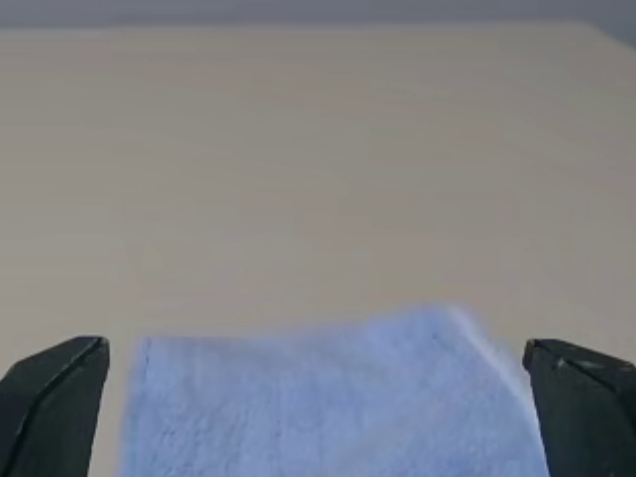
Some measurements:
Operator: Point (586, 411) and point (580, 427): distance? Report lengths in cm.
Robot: 0.3 cm
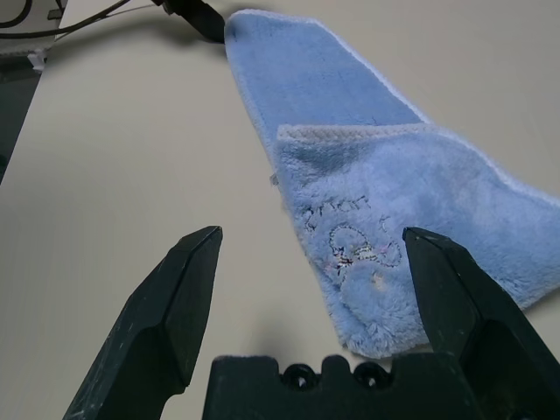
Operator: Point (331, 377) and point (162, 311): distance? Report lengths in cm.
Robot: 3.9 cm
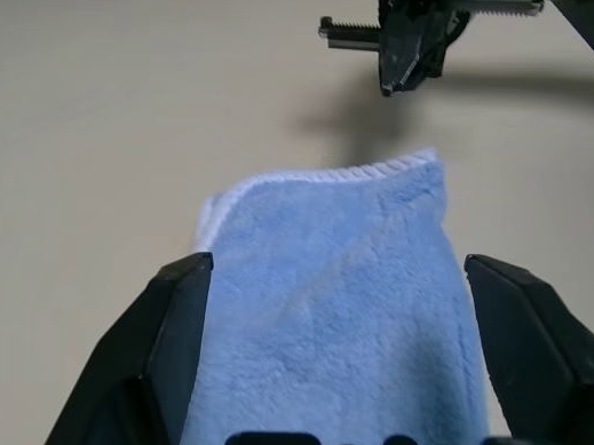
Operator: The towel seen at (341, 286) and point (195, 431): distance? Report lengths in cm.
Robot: 8.3 cm
